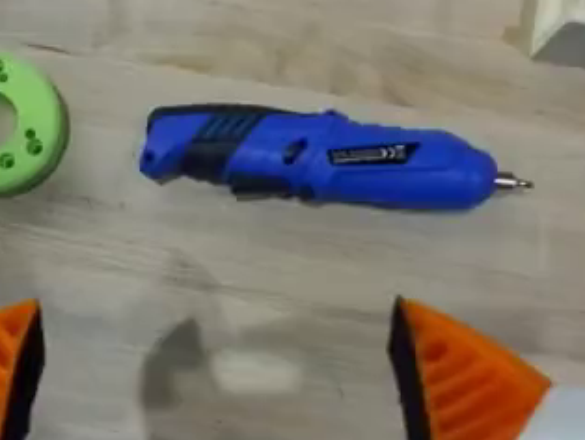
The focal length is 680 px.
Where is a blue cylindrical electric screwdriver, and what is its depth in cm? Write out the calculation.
Location: (269, 151)
Edge pixels: (145, 143), (498, 170)
Size in pixels = √((498 − 145)² + (170 − 143)²) = 354 px
Actual size ≈ 20.0 cm
Distance = focal length × actual size / size in pixels = 680 × 20.0 / 354 = 38.4 cm
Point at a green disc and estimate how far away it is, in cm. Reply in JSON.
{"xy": [2, 170], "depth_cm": 41.2}
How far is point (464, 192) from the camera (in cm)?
38.3
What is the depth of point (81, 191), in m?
0.430
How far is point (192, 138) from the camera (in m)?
0.393
